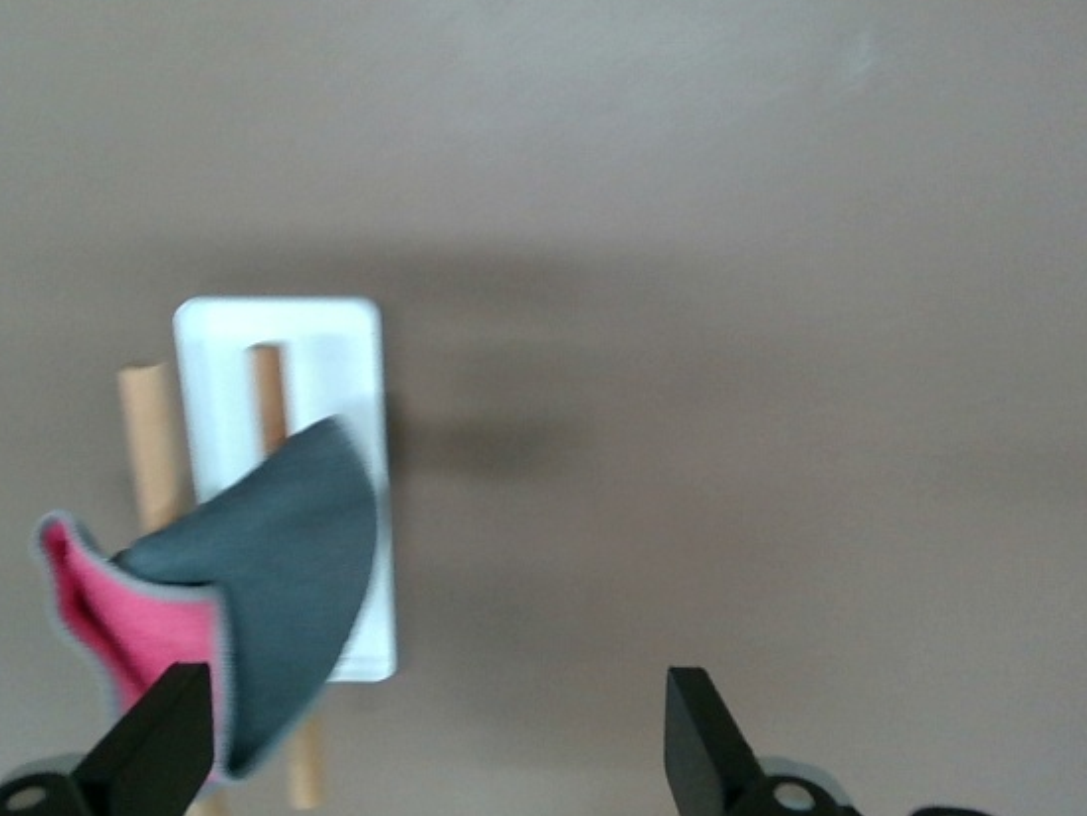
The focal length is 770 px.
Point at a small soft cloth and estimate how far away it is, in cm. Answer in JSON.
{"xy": [250, 589], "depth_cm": 32.1}
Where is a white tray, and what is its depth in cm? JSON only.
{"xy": [329, 333], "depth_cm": 40.9}
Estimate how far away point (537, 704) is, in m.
0.49
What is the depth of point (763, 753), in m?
0.50
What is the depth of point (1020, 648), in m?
0.47
